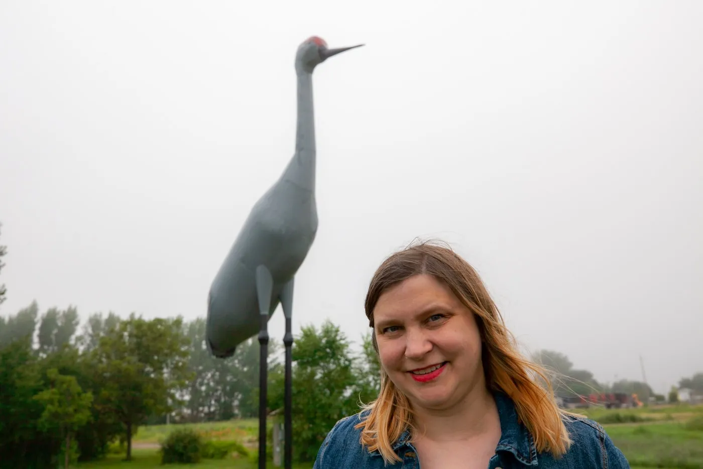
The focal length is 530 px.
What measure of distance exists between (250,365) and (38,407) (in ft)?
38.5

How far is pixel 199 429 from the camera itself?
14.6 m

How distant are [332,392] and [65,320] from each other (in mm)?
13677

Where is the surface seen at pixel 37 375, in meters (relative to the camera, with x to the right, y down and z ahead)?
(-6.54, 2.93, 11.07)

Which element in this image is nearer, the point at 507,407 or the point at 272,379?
the point at 507,407

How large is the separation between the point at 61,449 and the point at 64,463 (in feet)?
1.02

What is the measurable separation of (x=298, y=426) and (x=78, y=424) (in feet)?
15.0

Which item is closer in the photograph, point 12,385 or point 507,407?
point 507,407

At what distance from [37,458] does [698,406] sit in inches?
535

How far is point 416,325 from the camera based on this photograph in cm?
120

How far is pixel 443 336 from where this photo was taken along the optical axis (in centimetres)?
117

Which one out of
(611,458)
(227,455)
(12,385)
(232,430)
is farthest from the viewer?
(232,430)

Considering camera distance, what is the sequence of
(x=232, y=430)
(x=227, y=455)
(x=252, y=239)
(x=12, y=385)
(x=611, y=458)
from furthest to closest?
1. (x=232, y=430)
2. (x=227, y=455)
3. (x=12, y=385)
4. (x=252, y=239)
5. (x=611, y=458)

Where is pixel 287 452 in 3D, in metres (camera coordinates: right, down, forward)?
(-0.72, 2.45, 6.00)

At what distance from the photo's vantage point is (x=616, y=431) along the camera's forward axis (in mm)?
10258

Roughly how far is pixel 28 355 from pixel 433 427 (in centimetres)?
1283

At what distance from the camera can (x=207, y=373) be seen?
22422 millimetres

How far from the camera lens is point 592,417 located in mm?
11102

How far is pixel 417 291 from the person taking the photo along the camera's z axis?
1208 millimetres

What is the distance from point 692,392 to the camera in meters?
10.1

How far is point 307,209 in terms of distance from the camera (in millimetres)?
5898

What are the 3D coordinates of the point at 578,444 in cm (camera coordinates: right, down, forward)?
(49, 45, 115)
